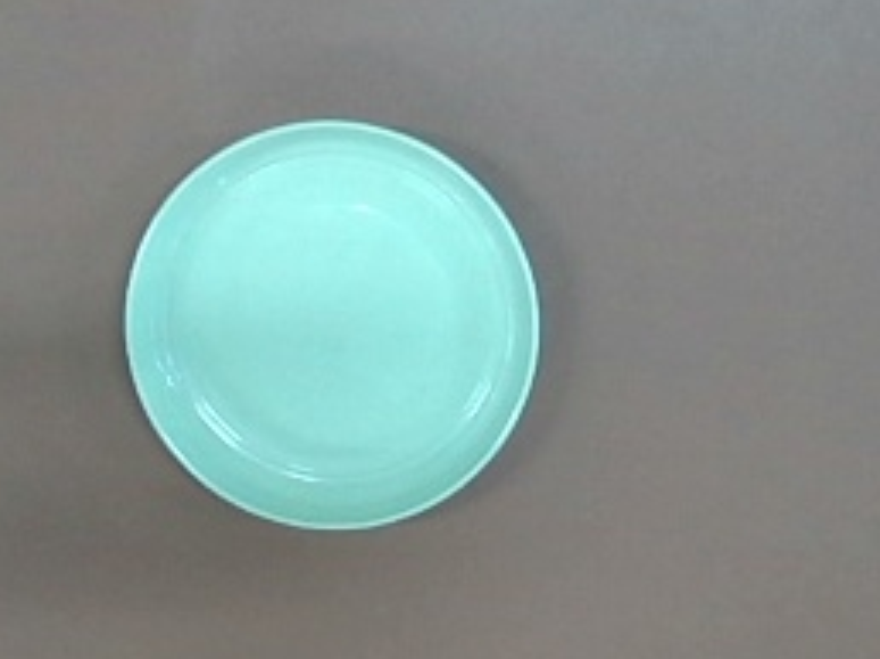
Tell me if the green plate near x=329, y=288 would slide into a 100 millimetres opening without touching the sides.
no
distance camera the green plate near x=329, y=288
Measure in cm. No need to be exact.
approx. 65 centimetres
